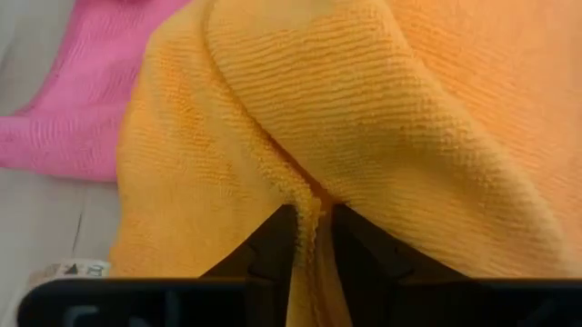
To get my fingers lined up with the orange microfiber towel at 314,104, which way and how far do I move sideways? (Unit: mm) Reply in plain English.
About 3mm left, I think.

If the end effector travels 20mm straight along where it's pointed, does it stop short of the pink towel at 59,133?
yes

With depth held fixed, what translation aligns the gripper with the pink towel at 59,133? (Unit: mm) Reply in plain English.
Needs 112mm left and 24mm up to point at the pink towel at 59,133.

